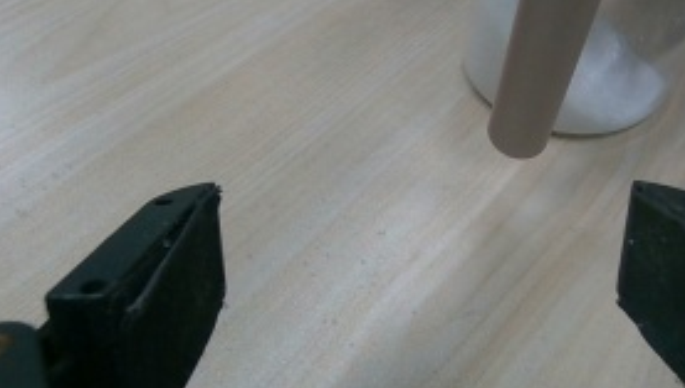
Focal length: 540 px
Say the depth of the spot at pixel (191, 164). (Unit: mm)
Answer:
Close to 191 millimetres.
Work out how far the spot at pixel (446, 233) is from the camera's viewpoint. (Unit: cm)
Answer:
Its depth is about 17.0 centimetres.
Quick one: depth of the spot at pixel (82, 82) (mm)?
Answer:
It's roughly 218 millimetres from the lens.
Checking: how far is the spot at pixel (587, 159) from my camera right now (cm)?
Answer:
Its depth is about 18.4 centimetres.
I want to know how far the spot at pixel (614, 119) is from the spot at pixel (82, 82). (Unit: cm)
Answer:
The distance is about 20.2 centimetres.
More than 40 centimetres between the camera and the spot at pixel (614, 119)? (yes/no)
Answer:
No.
